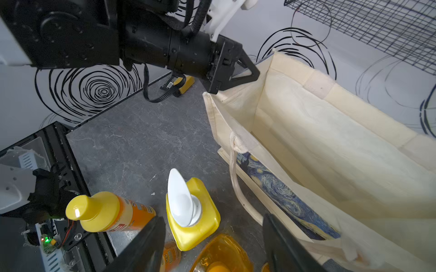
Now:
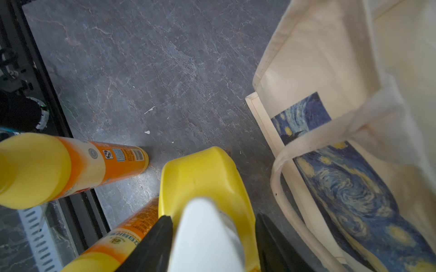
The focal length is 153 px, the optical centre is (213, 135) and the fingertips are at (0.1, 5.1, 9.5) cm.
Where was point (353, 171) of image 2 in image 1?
[270, 171]
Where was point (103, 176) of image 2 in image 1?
[131, 218]
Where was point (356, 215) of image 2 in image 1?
[290, 199]
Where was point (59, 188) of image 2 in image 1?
[112, 220]
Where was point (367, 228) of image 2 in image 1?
[298, 205]
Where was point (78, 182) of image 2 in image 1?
[120, 219]
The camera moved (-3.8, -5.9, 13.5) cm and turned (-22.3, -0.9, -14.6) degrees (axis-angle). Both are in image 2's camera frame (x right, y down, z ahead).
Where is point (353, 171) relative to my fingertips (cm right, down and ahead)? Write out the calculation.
Same point in image 1: (270, 171)
Lens distortion: small
Without the rotation = (270, 171) rotated by (22.3, 0.9, 14.6) degrees = (268, 125)
Parallax in x = 268 - 353 = -85 px
Pixels from centre = 268 - 213 = 55 px
Depth = (focal length × move right - pixels from centre × move ahead) / parallax = (153 × (-3.8) - 55 × 13.5) / (-85) = (-581.4 - 742.5) / (-85) = -1323.9 / (-85) = 15.6 cm
Right of the camera ≈ 14.4 cm
Down from the camera ≈ 3.5 cm
From the fingertips = (right, down, depth) - fingertips = (14.4, 3.5, 15.6) - (0.1, 5.1, 9.5) = (14.3, -1.6, 6.1) cm
Would the fingertips close on that exact spot? no
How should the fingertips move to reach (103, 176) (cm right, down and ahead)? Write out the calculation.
Same point in image 1: (131, 218)
Lens distortion: small, but non-square pixels can throw off triangulation
Depth by eye ≈ 17.3 cm
Right of the camera ≈ -12.5 cm
Down from the camera ≈ 4.3 cm
From the fingertips = (right, down, depth) - fingertips = (-12.5, 4.3, 17.3) - (0.1, 5.1, 9.5) = (-12.6, -0.8, 7.8) cm
Would the fingertips close on that exact spot? no
